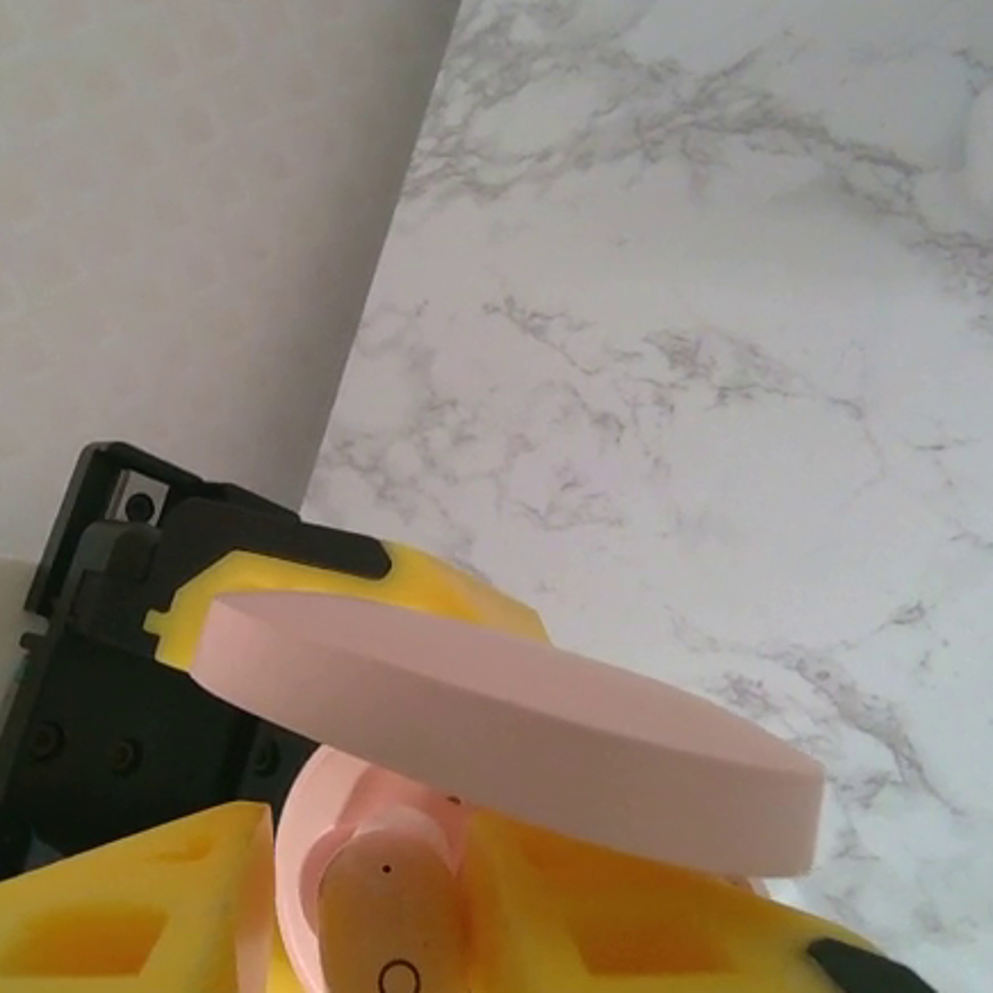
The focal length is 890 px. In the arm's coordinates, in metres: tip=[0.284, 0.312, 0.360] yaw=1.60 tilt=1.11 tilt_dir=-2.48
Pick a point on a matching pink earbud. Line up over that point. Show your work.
Matching pink earbud: at (383, 953)
Spot straight below the gripper: (377, 834)
Offset right in the picture ≈ 0.007 m
Offset up in the picture ≈ -0.010 m
Picture right, in the arm's axes = (cos(yaw), sin(yaw)) = (cos(1.60), sin(1.60)) = (-0.029, 1.000)
Picture up, in the arm's axes = (-sin(yaw), cos(yaw)) = (-1.000, -0.029)
Move = offset right × picture right + offset up × picture up = 0.007 × (-0.029, 1.000) + (-0.010) × (-1.000, -0.029) = (0.010, 0.007) m
Target = tip + move = (0.284, 0.312) + (0.010, 0.007) = (0.294, 0.319) m
Distance to move = √(0.010² + 0.007²) = 0.012 m
Lined up before moving (within 0.02 m)? 0.012 < 0.02, so yes
